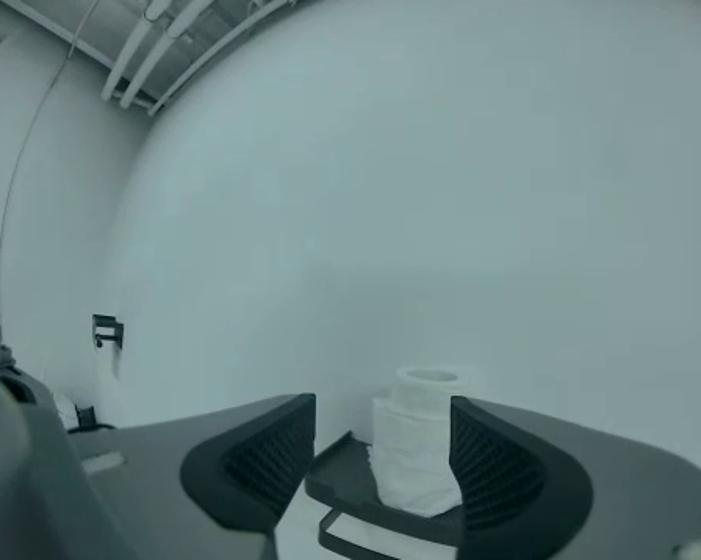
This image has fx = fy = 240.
Distance of the spot at pixel <567, 230> from the lens, in centimetres? Digits only.

18.0

how far is the spot at pixel <567, 230> from the spot at pixel <550, 276> in real life
Use centimetres. Digits only.

5.4

Compute the depth of the spot at pixel <570, 269> in camera coordinates. Use centimetres. Digits only.

17.2

what's the real distance the spot at pixel <183, 358> to the spot at pixel <570, 269>
Use centimetres. Digits only.

64.5

What's the length of the vector from the spot at pixel <359, 482> to the spot at pixel <283, 179>, in centimetres? Digits only.

43.3

Estimate the camera's range to the spot at pixel <283, 179>. Use centimetres. Digits only.

39.5

